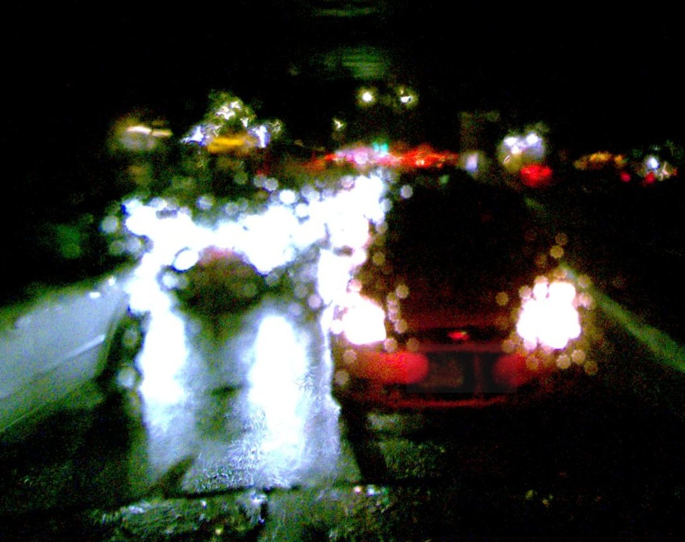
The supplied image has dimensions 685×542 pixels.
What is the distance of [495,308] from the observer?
3674mm

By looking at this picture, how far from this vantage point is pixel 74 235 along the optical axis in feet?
15.3

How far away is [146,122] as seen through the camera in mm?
25092

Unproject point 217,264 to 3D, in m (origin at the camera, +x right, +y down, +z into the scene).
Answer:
(-1.62, -0.12, 8.67)

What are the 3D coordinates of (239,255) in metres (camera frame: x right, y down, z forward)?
(-1.35, -0.24, 8.72)

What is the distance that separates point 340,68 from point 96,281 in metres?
16.7

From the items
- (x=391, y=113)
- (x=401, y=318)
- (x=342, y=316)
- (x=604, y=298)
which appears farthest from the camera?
(x=391, y=113)

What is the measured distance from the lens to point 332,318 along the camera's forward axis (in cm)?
420

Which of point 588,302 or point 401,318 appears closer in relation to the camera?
point 401,318

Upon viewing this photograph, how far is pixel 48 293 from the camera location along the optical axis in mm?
4208

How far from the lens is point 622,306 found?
20.3ft

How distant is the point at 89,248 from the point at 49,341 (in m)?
0.97

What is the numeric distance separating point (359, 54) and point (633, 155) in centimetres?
4788

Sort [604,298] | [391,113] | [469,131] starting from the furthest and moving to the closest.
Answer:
[391,113]
[469,131]
[604,298]

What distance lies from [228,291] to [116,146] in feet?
53.4

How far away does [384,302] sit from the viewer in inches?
156

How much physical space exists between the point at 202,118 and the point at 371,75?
62003 millimetres

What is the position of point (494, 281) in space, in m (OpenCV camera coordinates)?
(1.06, 0.08, 4.08)

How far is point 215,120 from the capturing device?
6823 centimetres

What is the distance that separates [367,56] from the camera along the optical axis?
17.8 m

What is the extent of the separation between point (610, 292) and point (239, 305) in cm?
485
